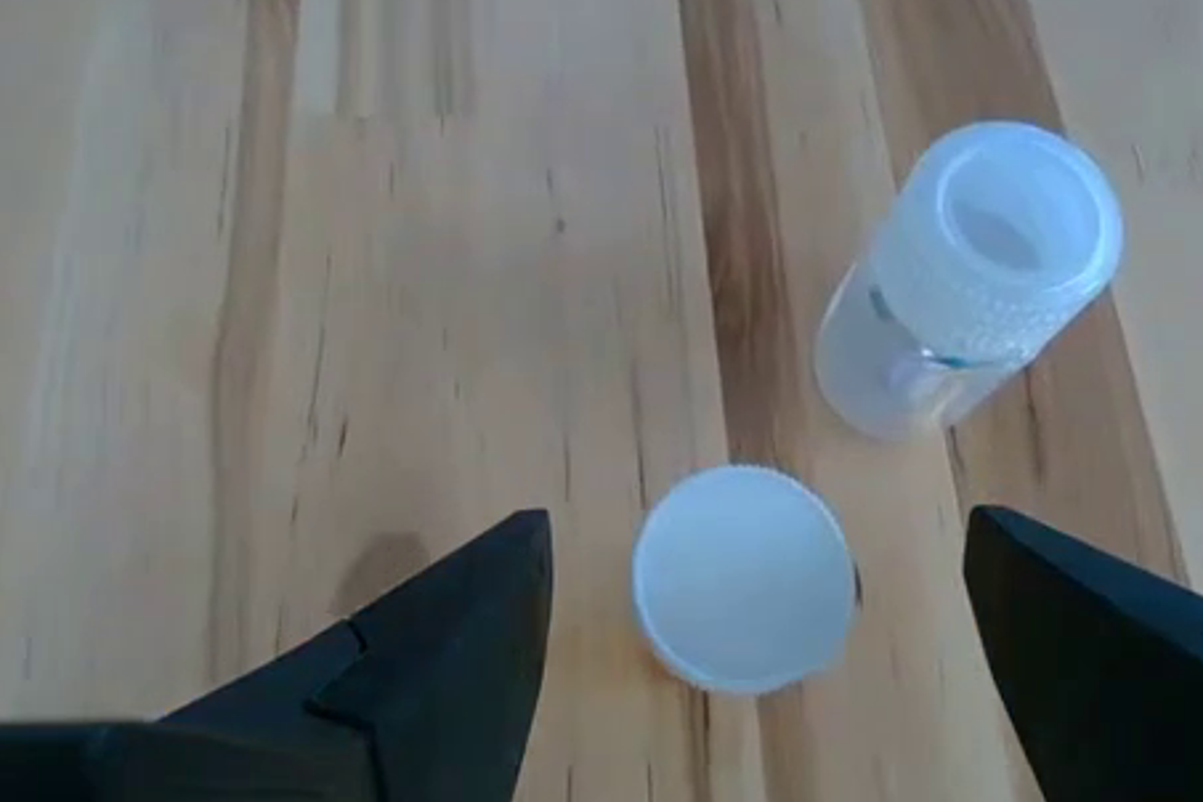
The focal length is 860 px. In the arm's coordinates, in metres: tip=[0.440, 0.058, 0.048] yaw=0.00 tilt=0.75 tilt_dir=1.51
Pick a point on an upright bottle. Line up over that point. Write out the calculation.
Upright bottle: at (744, 577)
Going straight down, the gripper lands at: (774, 541)
Gap right in the picture ~ -0.005 m
Gap up in the picture ~ -0.006 m
Picture right, in the arm's axes = (cos(yaw), sin(yaw)) = (cos(0.00), sin(0.00)) = (1.000, 0.000)
Picture up, in the arm's axes = (-sin(yaw), cos(yaw)) = (0.000, 1.000)
Move = gap right * picture right + gap up * picture up = -0.005 * (1.000, 0.000) + (-0.006) * (0.000, 1.000) = (-0.005, -0.006) m
Target = tip + move = (0.440, 0.058) + (-0.005, -0.006) = (0.435, 0.052) m
Distance to move = sqrt((-0.005)**2 + (-0.006)**2) = 0.008 m
Lined up before the move (within 0.02 m)? 0.008 < 0.02, so yes
